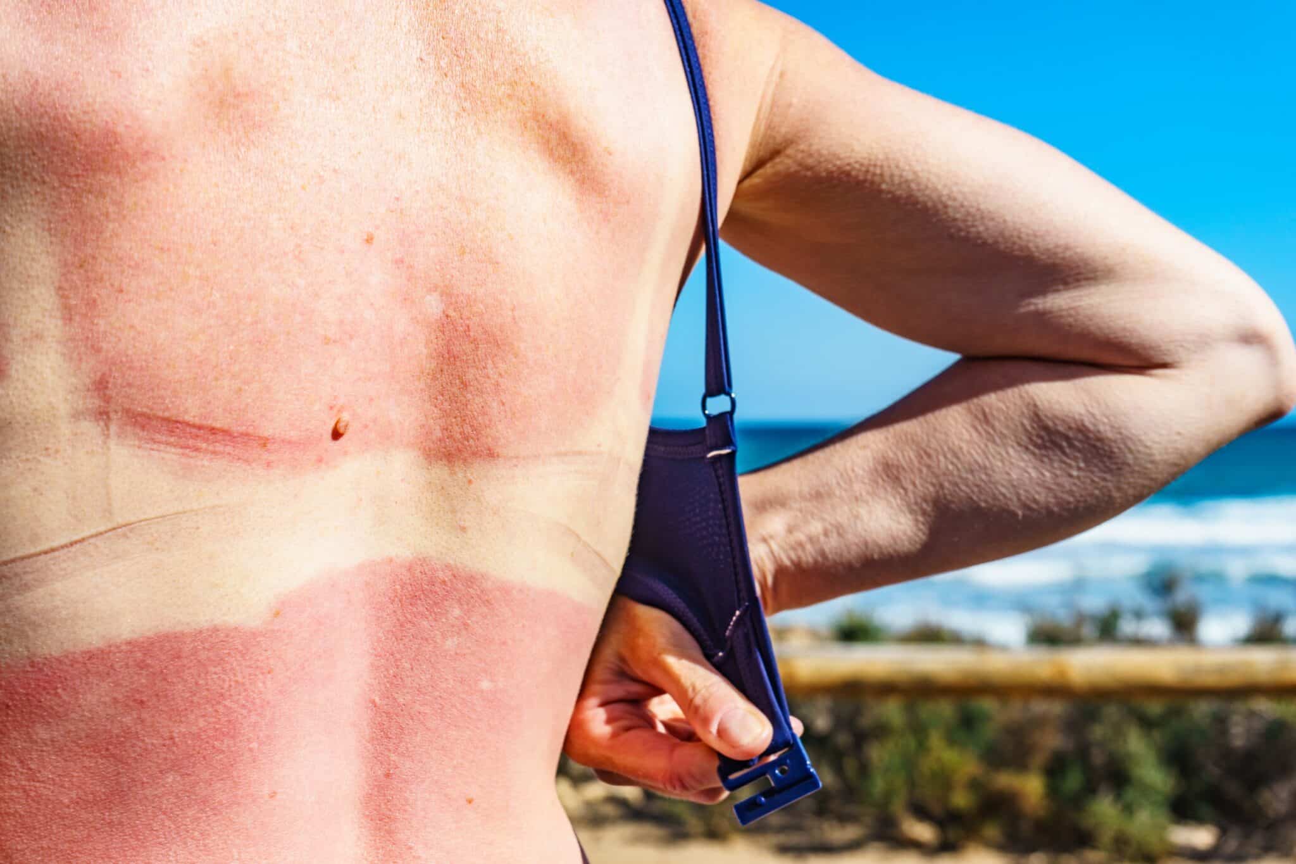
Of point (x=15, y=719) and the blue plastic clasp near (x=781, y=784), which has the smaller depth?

point (x=15, y=719)

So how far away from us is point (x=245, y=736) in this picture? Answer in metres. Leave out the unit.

0.454

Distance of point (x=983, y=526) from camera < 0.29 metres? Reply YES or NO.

NO

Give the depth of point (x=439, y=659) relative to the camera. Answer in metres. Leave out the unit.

0.483

